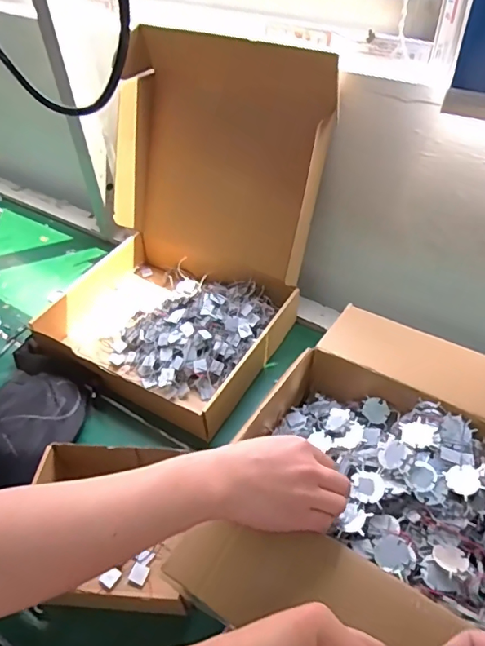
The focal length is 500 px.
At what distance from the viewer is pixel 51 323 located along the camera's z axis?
863 millimetres

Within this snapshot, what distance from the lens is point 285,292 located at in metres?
0.850

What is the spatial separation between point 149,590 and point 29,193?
1.098 meters

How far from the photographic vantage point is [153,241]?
3.343 ft

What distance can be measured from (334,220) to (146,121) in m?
0.381

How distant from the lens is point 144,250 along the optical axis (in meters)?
1.018

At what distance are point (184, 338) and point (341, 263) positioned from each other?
0.972 ft

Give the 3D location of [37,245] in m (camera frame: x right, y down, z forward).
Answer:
(-0.473, -0.180, 1.148)

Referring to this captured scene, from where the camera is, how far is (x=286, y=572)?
0.459 m

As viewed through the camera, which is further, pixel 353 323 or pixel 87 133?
pixel 87 133

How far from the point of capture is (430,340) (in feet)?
2.319

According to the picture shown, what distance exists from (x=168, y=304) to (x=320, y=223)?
303mm

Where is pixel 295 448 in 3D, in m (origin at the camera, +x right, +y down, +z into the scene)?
(0.048, 0.115, 0.458)

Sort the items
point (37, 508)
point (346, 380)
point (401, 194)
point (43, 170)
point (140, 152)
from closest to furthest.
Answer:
point (37, 508) → point (346, 380) → point (401, 194) → point (140, 152) → point (43, 170)

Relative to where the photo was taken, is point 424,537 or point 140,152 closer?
point 424,537

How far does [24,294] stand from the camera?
1026mm

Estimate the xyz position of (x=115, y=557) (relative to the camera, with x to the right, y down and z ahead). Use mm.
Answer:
(-94, 174, 370)

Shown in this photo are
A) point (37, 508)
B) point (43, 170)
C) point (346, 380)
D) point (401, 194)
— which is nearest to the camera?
point (37, 508)

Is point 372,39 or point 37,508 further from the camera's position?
point 372,39

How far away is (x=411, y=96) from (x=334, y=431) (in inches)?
18.13

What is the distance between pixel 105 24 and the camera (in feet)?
3.033

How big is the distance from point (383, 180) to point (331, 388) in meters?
0.334

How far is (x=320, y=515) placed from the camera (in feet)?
1.486
